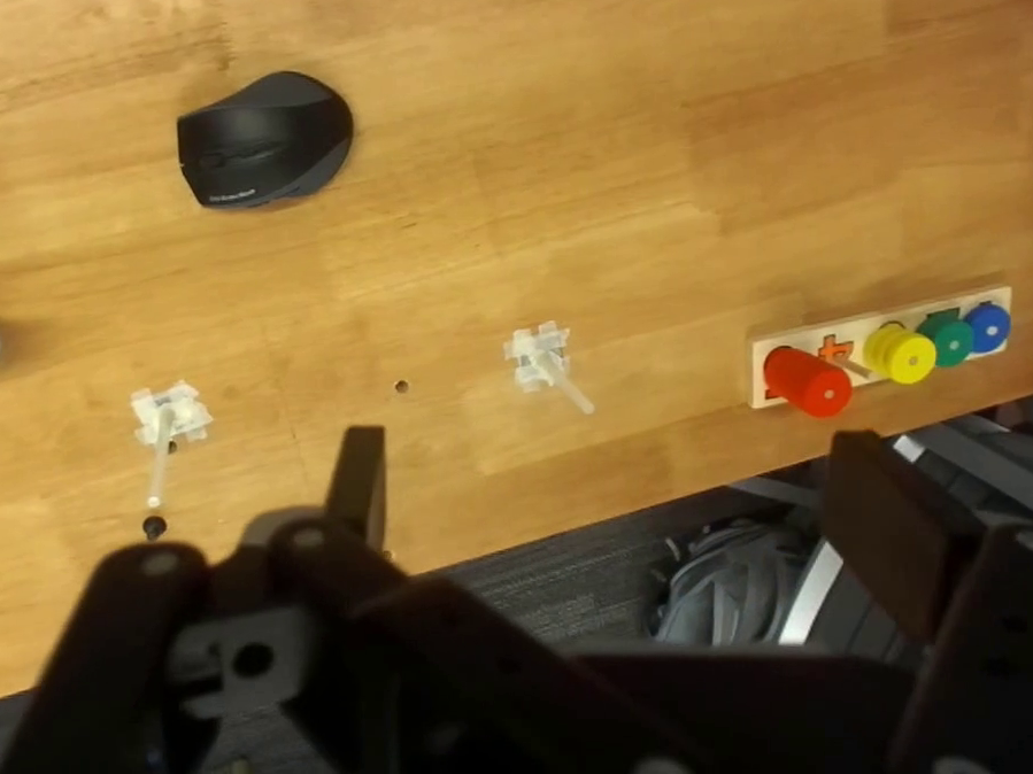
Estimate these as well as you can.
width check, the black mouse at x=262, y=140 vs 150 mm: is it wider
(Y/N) N
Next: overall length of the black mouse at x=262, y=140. I'd guess 103 mm.
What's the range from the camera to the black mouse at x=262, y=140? It's roughly 475 mm from the lens.
